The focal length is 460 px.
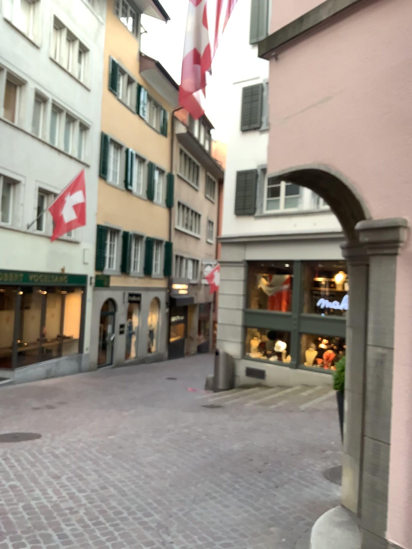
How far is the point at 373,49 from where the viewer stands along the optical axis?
2.74m

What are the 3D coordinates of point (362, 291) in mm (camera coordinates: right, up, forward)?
(1226, -148, 3658)

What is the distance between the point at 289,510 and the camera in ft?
13.3

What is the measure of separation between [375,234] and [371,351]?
2.22 ft

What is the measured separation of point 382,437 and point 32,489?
3.32 meters

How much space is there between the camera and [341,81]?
115 inches

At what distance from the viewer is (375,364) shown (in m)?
2.63

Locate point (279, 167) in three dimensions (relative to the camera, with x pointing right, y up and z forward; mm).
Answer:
(513, 752, 3307)

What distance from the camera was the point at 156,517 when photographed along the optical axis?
3838 mm

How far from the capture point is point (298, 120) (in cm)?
323

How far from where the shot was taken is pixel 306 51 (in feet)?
10.5

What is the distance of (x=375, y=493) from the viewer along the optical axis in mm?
2562

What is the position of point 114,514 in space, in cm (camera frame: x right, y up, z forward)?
(-77, -200, 383)

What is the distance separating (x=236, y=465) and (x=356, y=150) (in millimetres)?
3604

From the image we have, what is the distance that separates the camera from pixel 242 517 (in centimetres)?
391
